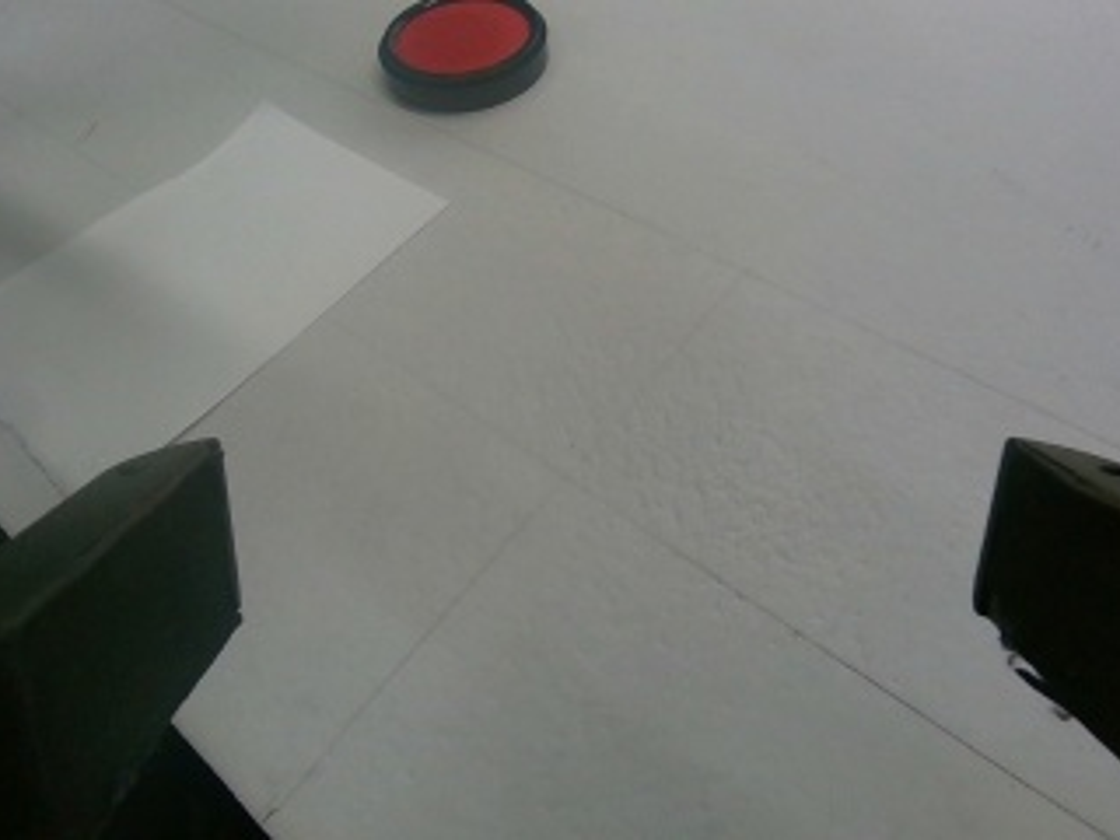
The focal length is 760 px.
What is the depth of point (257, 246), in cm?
26.6
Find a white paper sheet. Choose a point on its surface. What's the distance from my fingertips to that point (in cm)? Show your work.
Where the fingertips would meet: at (593, 477), depth ≈ 11.2 cm
White paper sheet: at (117, 341), depth ≈ 24.8 cm
Ahead = object depth - fingertip depth = 24.8 - 11.2 = 13.6 cm
Right of the fingertips ≈ -14.5 cm
Down from the fingertips ≈ -3.5 cm
Straight-line distance = √(ahead² + right² + down²) = √(13.6² + (-14.5)² + (-3.5)²) = 20.2 cm
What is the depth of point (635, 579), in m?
0.190
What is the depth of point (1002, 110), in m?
0.271
